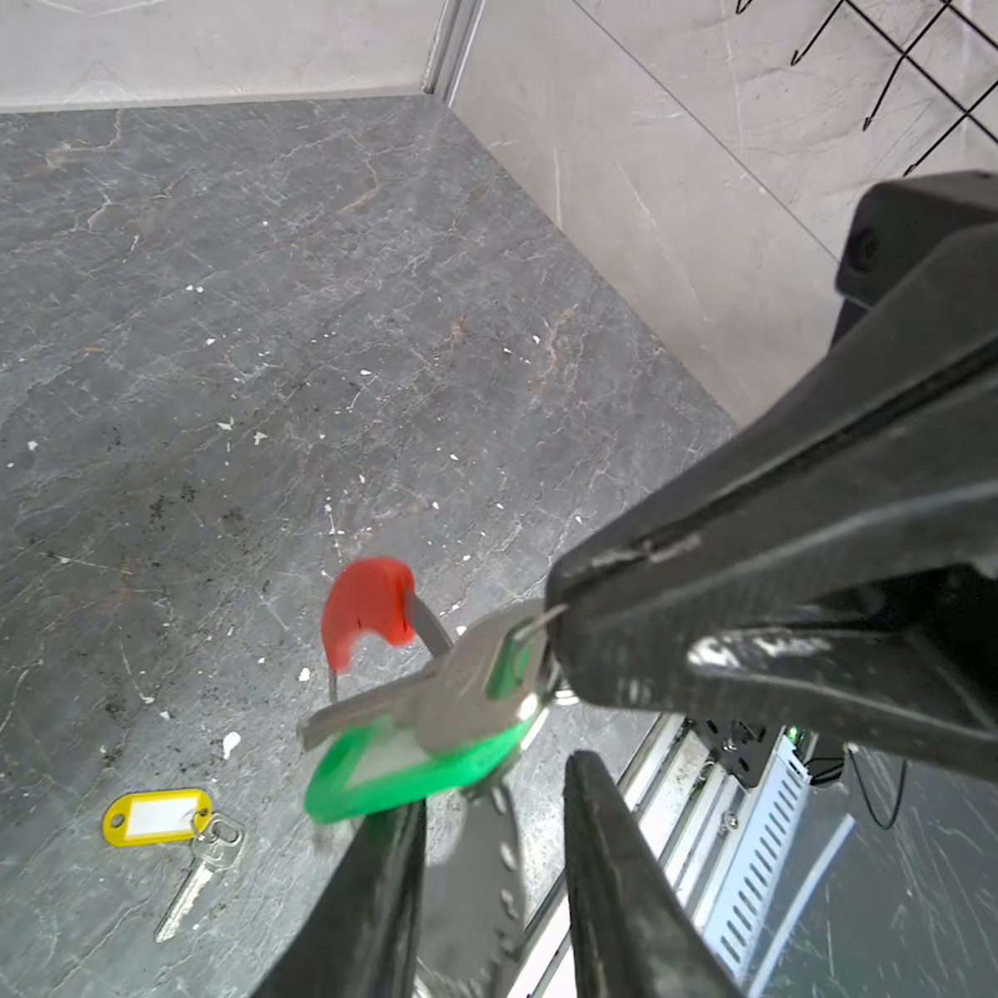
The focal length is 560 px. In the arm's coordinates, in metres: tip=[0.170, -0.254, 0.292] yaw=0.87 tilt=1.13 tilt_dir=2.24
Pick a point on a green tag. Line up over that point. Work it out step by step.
Green tag: pixel (404, 766)
Spot straight below the gripper: (292, 875)
Error right in the image ≈ -0.018 m (as if seen from straight overhead; perspective puts the point's pixel right of the landing spot)
Error up in the image ≈ 0.002 m
Image right, in the arm's axes = (cos(yaw), sin(yaw)) = (cos(0.87), sin(0.87)) = (0.645, 0.764)
Image up, in the arm's axes = (-sin(yaw), cos(yaw)) = (-0.764, 0.645)
Move = error right * image right + error up * image up = -0.018 * (0.645, 0.764) + 0.002 * (-0.764, 0.645) = (-0.013, -0.012) m
New position = tip + move = (0.170, -0.254) + (-0.013, -0.012) = (0.157, -0.266) m
Distance to move = sqrt((-0.013)^2 + (-0.012)^2) = 0.018 m
Lined up already (within 0.02 m)? 0.018 < 0.02, so yes
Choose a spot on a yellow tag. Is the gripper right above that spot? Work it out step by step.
Yellow tag: pixel (155, 816)
Spot straight below the gripper: (292, 875)
Error right in the image ≈ -0.073 m
Error up in the image ≈ 0.023 m
Image right, in the arm's axes = (cos(yaw), sin(yaw)) = (cos(0.87), sin(0.87)) = (0.645, 0.764)
Image up, in the arm's axes = (-sin(yaw), cos(yaw)) = (-0.764, 0.645)
Move = error right * image right + error up * image up = -0.073 * (0.645, 0.764) + 0.023 * (-0.764, 0.645) = (-0.065, -0.041) m
New position = tip + move = (0.170, -0.254) + (-0.065, -0.041) = (0.105, -0.295) m
Distance to move = sqrt((-0.065)^2 + (-0.041)^2) = 0.077 m
Lined up (within 0.02 m)? 0.077 >= 0.02, so no
